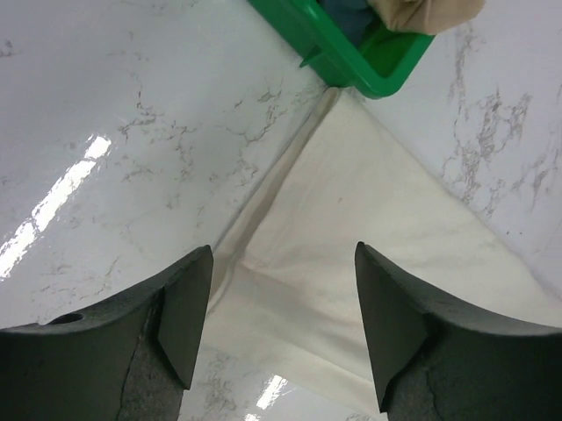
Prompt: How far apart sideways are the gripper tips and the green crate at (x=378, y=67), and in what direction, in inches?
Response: right 2.5 in

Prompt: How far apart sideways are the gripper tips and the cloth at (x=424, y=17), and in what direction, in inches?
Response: right 3.5 in

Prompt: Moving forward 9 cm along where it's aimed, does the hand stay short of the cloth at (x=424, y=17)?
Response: yes

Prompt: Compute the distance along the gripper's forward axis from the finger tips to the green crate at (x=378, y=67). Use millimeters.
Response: around 141 mm

